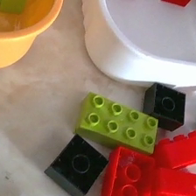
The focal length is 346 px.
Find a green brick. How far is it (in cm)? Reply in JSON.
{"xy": [118, 122], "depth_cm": 27.2}
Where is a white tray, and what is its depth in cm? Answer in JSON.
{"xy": [99, 37], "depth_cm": 27.2}
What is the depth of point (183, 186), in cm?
25.7
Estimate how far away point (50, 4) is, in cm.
24.4
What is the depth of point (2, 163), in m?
0.243
